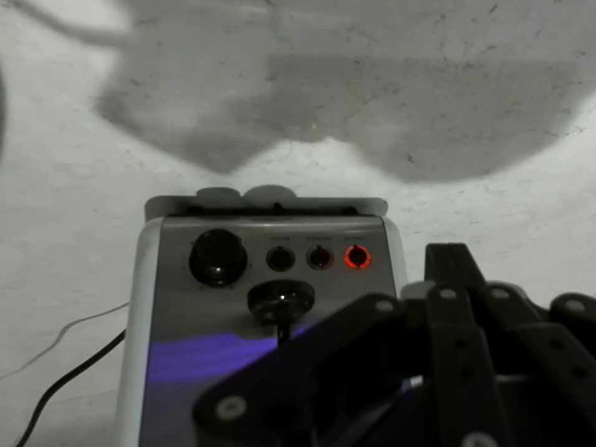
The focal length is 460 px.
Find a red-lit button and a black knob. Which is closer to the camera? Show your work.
Red-lit button: at (357, 255), depth ≈ 27.8 cm
Black knob: at (219, 258), depth ≈ 23.8 cm
Compare the depths: 23.8 < 27.8
Closer: black knob
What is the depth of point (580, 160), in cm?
29.6
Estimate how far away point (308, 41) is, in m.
0.193
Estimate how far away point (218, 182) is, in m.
0.275
